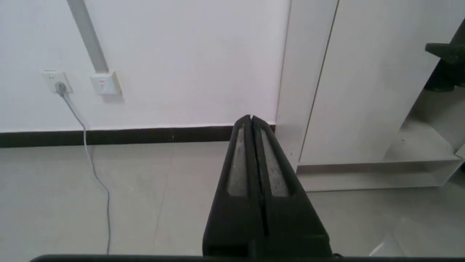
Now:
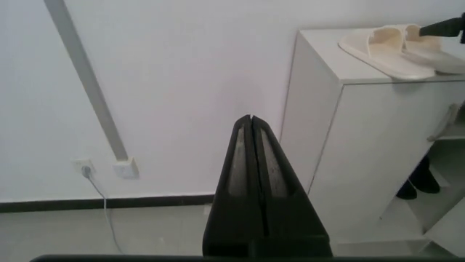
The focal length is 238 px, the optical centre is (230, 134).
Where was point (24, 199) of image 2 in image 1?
out of view
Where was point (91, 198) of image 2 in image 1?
[70, 129]
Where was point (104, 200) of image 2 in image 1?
[84, 131]
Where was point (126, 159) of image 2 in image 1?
[107, 71]
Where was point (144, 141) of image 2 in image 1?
[127, 46]
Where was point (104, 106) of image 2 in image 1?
out of view
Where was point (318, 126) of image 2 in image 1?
out of view
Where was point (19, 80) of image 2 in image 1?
out of view
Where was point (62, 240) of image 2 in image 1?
[35, 175]
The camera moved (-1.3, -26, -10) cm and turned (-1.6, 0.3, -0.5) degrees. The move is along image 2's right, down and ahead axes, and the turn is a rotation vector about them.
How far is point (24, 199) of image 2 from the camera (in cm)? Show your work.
Same point in image 1: out of view, so can't triangulate
Depth by eye ~ 81.3 cm
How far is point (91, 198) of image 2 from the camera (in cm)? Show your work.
Same point in image 1: (70, 129)
Lens distortion: small
With the camera's turn undone = (70, 129) rotated by (1.6, -0.3, 0.5) degrees = (68, 121)
Parallax in y = 121 - 198 = -77 px
Pixels from centre = 121 - 134 = -13 px
Depth = (focal length * move down - pixels from centre * move ahead) / parallax = (238 * (-26) - (-13) * (-10)) / (-77) = (-6188 - 130) / (-77) = -6318 / (-77) = 82.1 cm
